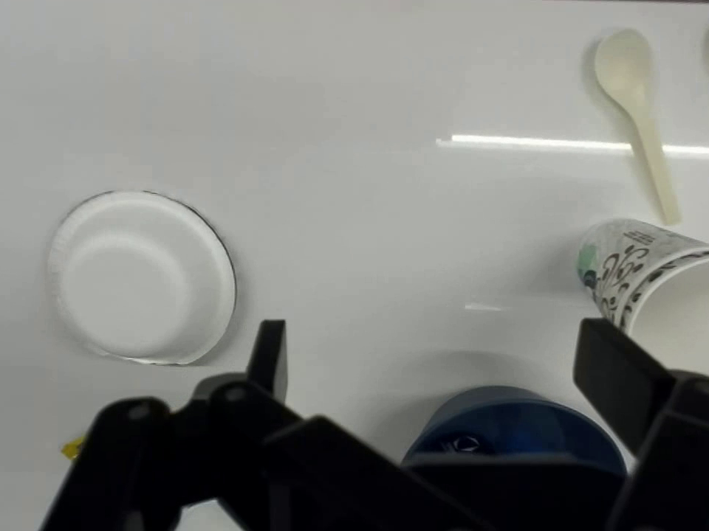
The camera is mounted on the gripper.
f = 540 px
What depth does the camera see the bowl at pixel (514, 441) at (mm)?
460 mm
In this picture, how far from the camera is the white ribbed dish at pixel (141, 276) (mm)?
436 mm
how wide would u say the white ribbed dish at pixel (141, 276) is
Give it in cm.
15.9 cm
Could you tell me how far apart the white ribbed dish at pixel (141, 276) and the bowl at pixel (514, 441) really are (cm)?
34.0 cm
